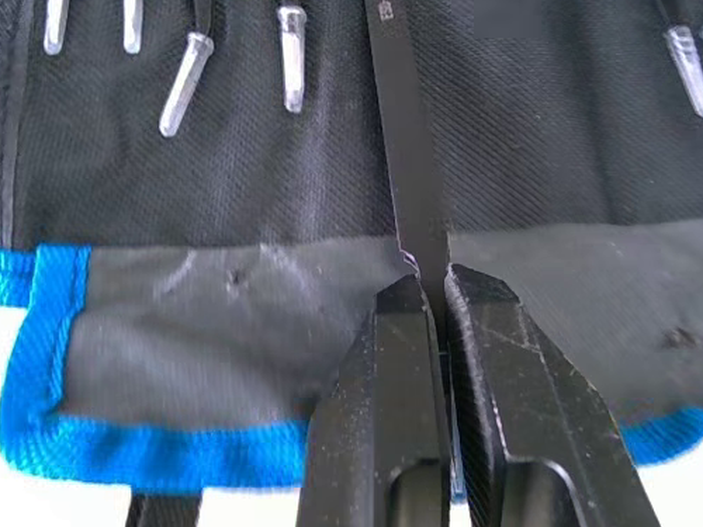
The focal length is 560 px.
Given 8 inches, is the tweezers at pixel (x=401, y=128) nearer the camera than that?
Yes.
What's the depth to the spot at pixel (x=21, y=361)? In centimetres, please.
10.0
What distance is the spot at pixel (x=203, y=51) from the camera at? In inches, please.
4.8
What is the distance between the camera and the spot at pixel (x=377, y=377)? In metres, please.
0.065
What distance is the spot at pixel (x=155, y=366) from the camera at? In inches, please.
3.9
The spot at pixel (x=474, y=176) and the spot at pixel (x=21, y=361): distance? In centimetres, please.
9.3
